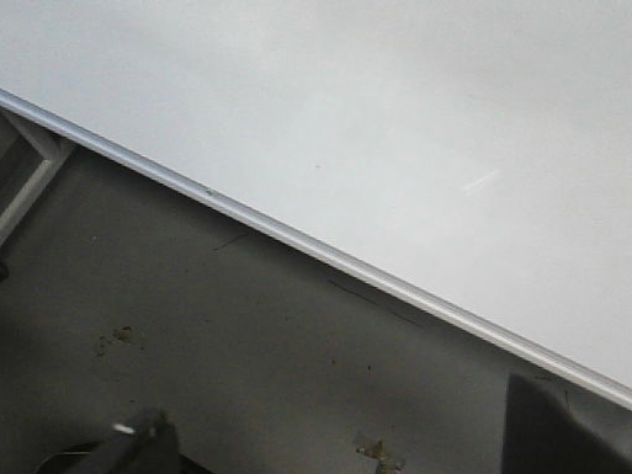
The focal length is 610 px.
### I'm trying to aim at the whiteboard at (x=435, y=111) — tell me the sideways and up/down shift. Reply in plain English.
The move is 5.9 cm right and 3.7 cm up.

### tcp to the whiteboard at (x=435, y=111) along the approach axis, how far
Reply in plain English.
29.8 cm along the approach axis.

